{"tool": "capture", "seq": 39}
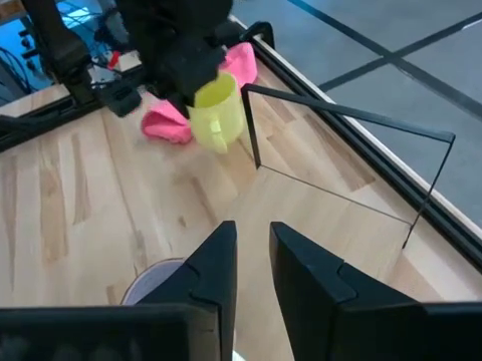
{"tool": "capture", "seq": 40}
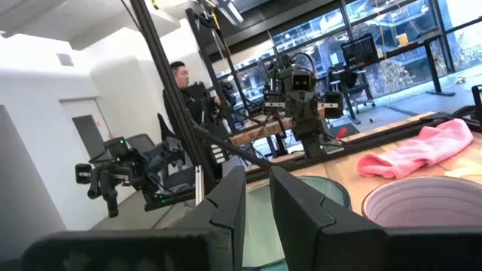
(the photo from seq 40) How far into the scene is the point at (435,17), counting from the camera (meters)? 3.901
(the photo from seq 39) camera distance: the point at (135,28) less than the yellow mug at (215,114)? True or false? True.
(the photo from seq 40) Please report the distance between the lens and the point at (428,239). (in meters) 0.036
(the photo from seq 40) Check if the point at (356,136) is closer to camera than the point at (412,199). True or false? False.
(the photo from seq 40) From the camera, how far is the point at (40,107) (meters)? 3.541
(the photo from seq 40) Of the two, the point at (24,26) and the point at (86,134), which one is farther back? point at (86,134)
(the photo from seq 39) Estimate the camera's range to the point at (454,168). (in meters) 1.439
